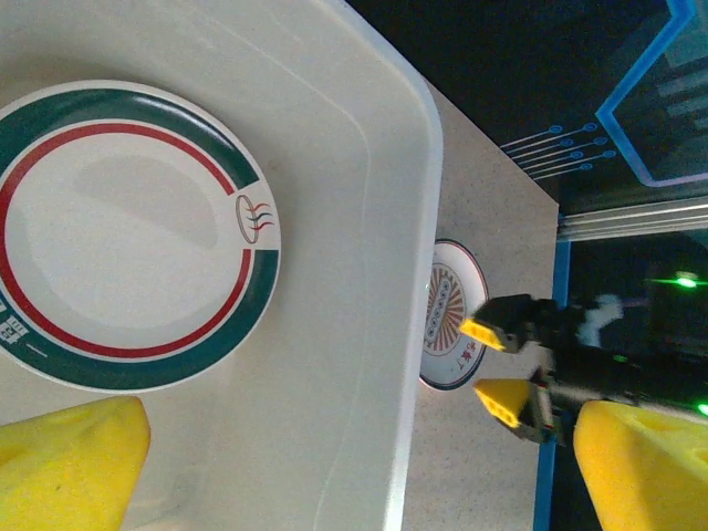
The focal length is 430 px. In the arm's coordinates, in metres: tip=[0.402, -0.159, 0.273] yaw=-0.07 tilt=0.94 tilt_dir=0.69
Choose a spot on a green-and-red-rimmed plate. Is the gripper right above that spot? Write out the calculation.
Green-and-red-rimmed plate: at (126, 232)
Spot straight below the gripper: (107, 356)
Gap right in the image: about 0.009 m
Gap up in the image: about 0.074 m
Image right, in the arm's axes = (cos(yaw), sin(yaw)) = (cos(-0.07), sin(-0.07)) = (0.998, -0.070)
Image up, in the arm's axes = (-sin(yaw), cos(yaw)) = (0.070, 0.998)
Move = gap right * image right + gap up * image up = 0.009 * (0.998, -0.070) + 0.074 * (0.070, 0.998) = (0.014, 0.073) m
Target = tip + move = (0.402, -0.159) + (0.014, 0.073) = (0.416, -0.086) m
Distance to move = sqrt(0.014^2 + 0.073^2) = 0.074 m
Lined up (within 0.02 m)? 0.074 >= 0.02, so no
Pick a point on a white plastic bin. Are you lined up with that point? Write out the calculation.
White plastic bin: at (371, 210)
Spot straight below the gripper: (107, 356)
Gap right in the image: about 0.123 m
Gap up in the image: about 0.089 m
Image right, in the arm's axes = (cos(yaw), sin(yaw)) = (cos(-0.07), sin(-0.07)) = (0.998, -0.070)
Image up, in the arm's axes = (-sin(yaw), cos(yaw)) = (0.070, 0.998)
Move = gap right * image right + gap up * image up = 0.123 * (0.998, -0.070) + 0.089 * (0.070, 0.998) = (0.129, 0.080) m
Target = tip + move = (0.402, -0.159) + (0.129, 0.080) = (0.531, -0.079) m
Distance to move = sqrt(0.129^2 + 0.080^2) = 0.152 m
Lined up (within 0.02 m)? 0.152 >= 0.02, so no
